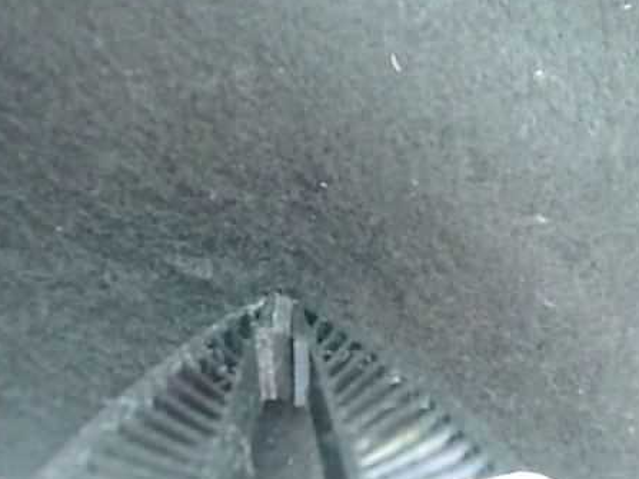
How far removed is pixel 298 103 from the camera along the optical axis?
0.12 m

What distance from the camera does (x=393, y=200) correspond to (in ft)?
0.43

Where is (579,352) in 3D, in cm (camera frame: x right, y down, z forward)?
(5.5, 2.4, 13.9)

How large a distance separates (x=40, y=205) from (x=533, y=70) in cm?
10.0

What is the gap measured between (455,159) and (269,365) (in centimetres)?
5.5

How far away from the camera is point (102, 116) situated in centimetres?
12.0

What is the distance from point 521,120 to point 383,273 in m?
0.04

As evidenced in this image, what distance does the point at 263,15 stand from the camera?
12.1 cm

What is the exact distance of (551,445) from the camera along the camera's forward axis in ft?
0.46

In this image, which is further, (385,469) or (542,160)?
(542,160)

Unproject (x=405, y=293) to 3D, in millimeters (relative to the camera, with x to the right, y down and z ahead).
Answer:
(18, 11, 134)

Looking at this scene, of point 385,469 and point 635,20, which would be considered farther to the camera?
point 635,20

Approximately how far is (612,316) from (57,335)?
4.43 inches

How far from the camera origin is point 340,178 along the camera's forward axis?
0.13 meters

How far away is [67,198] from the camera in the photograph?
122 millimetres

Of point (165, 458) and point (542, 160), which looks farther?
point (542, 160)

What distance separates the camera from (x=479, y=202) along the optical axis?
5.24 inches

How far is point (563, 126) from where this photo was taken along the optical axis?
133 millimetres

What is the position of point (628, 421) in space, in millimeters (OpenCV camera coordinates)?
(66, 38, 141)

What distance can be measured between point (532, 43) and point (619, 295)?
0.06m

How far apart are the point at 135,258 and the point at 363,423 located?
2.13 inches
